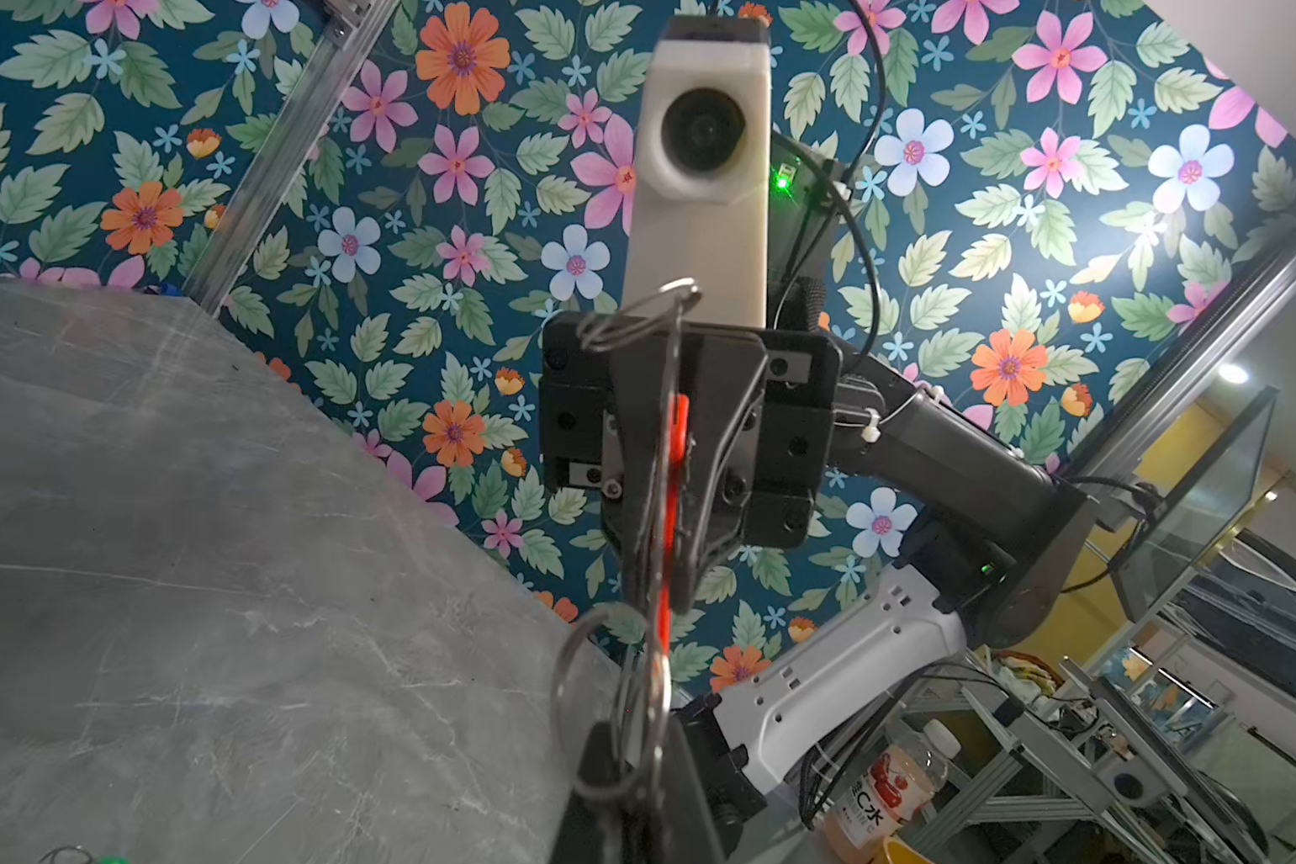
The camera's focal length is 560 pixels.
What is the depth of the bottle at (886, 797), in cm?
65.7
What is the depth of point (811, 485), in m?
0.201
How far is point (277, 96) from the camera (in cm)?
67.9
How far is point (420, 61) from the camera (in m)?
0.704
